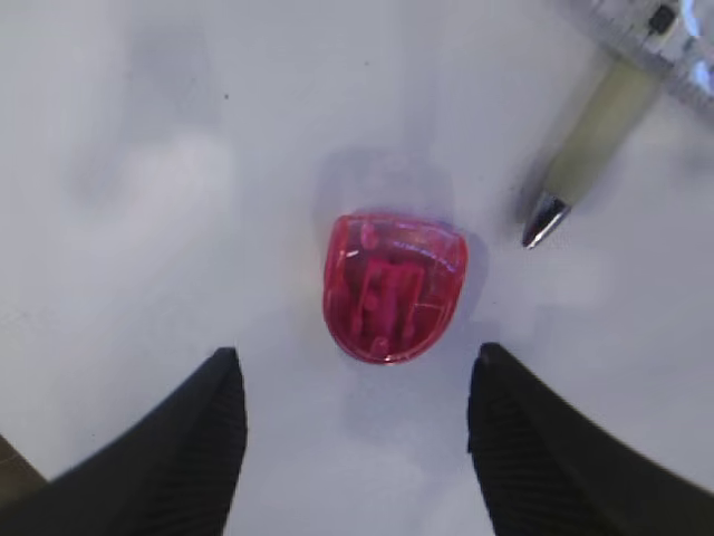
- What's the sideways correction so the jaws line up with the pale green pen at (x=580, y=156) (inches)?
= right 2
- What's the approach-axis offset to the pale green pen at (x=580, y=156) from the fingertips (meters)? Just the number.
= 0.04
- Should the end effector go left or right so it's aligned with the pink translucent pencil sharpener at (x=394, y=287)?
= right
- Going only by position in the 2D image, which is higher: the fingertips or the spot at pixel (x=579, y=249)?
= the spot at pixel (x=579, y=249)
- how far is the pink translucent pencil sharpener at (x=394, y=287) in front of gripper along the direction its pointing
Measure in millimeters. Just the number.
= 28
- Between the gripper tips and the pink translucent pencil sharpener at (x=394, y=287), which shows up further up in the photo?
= the pink translucent pencil sharpener at (x=394, y=287)
